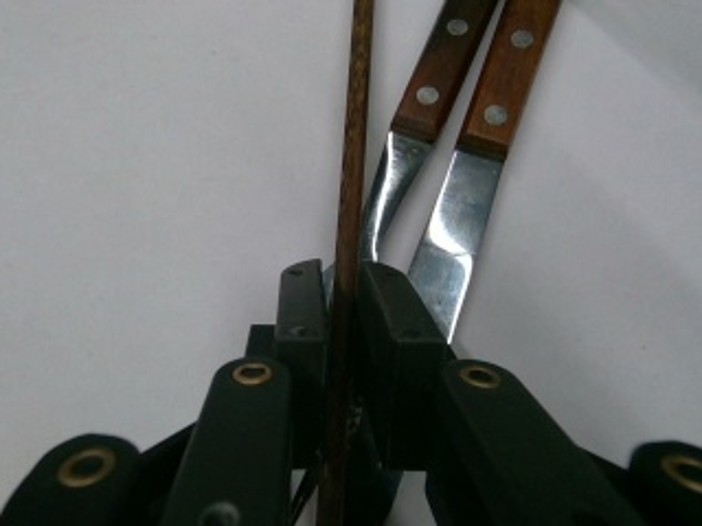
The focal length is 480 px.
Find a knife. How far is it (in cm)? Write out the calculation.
Location: (448, 246)
Opposite edges: (455, 155), (501, 170)
Size in the image = sqrt((501 - 455)^2 + (170 - 155)^2) = 48 px
True size ≈ 1.2 cm
Distance = focal length * true size / size in the image = 480 * 1.2 / 48 = 12.0 cm
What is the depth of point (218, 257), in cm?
12.3
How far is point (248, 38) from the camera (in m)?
0.153
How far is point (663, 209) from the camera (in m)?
0.119
